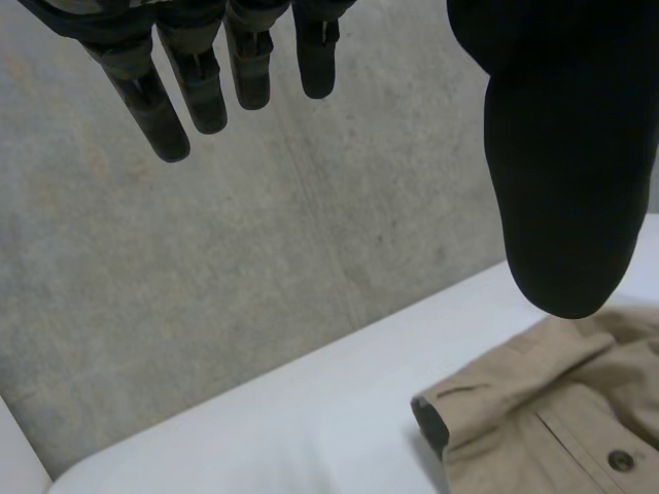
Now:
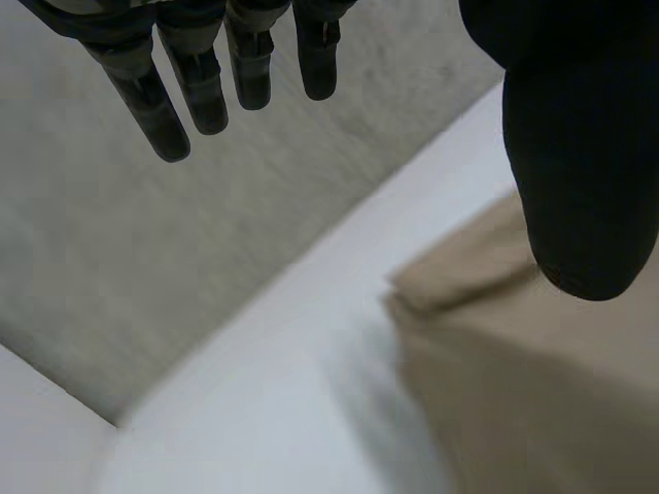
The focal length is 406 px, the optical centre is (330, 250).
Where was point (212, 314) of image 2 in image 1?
[183, 396]
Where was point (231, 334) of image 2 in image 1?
[195, 423]
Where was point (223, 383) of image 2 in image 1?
[179, 473]
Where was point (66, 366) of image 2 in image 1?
[32, 408]
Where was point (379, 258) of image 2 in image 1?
[344, 402]
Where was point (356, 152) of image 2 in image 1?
[350, 295]
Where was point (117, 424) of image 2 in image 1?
[55, 477]
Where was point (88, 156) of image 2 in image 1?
[133, 236]
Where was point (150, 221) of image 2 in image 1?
[162, 302]
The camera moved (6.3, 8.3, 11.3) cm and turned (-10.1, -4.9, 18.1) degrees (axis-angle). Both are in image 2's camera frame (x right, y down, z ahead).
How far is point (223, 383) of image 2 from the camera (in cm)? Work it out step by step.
Same point in image 1: (179, 473)
Lens distortion: small
Corrected for the turn = (179, 473) rotated by (10.1, 4.9, -18.1) degrees = (285, 411)
Parallax in x = 285 - 223 = 62 px
Pixels from centre = 285 - 330 = -45 px
Depth = (focal length · move right - pixels from centre · move ahead) / parallax = (406 · 6.3 - (-45) · 11.3) / 62 = (2557.8 - (-508.5)) / 62 = 3066.3 / 62 = 49.5 cm
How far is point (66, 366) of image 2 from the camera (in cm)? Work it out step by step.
Same point in image 1: (32, 408)
Lens distortion: small
Corrected for the turn = (32, 408) rotated by (10.1, 4.9, -18.1) degrees = (144, 394)
Parallax in x = 144 - 66 = 78 px
Pixels from centre = 144 - 330 = -186 px
Depth = (focal length · move right - pixels from centre · move ahead) / parallax = (406 · 6.3 - (-186) · 11.3) / 78 = (2557.8 - (-2101.8)) / 78 = 4659.6 / 78 = 59.7 cm
